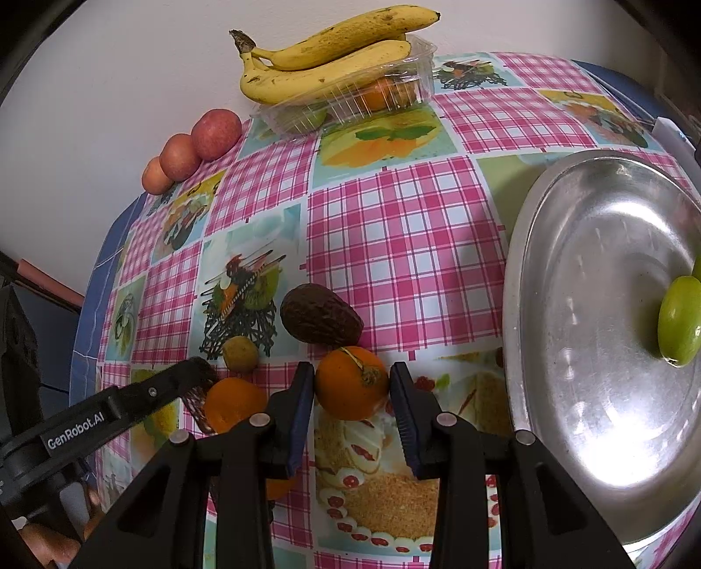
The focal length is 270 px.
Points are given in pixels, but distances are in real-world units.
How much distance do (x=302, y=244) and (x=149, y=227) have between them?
0.328 metres

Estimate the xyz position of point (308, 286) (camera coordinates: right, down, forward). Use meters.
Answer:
(-0.021, -0.007, 0.141)

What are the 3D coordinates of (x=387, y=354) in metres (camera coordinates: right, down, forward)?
(0.020, 0.029, 0.141)

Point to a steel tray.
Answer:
(592,407)

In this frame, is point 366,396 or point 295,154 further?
point 295,154

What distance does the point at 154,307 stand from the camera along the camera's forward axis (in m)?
0.247

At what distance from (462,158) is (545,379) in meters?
0.151

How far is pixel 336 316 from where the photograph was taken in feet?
0.444

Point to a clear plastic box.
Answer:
(351, 103)

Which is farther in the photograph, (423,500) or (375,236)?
(375,236)

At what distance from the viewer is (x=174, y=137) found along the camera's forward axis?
0.294 meters

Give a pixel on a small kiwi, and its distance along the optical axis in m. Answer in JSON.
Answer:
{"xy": [240, 353], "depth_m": 0.157}

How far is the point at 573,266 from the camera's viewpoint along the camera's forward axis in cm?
11.2

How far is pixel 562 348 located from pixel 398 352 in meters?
0.090

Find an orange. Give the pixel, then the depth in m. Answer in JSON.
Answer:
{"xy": [352, 383], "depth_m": 0.112}

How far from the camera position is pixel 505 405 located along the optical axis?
0.109m

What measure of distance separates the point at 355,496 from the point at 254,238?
199 millimetres

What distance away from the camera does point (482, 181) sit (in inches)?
5.78

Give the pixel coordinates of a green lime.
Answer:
[679,326]

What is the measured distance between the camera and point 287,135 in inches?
9.51

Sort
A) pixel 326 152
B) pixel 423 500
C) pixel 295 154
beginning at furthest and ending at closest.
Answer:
pixel 295 154 → pixel 326 152 → pixel 423 500

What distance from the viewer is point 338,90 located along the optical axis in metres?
0.183
